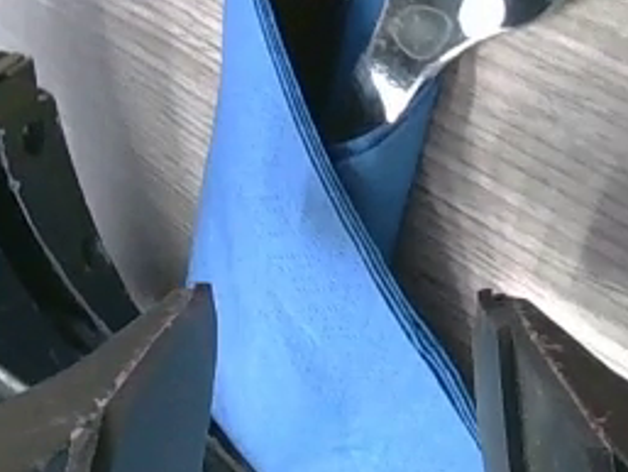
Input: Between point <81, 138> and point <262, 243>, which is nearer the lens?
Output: Point <262, 243>
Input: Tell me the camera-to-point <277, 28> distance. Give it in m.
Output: 0.154 metres
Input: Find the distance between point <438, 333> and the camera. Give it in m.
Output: 0.182 metres
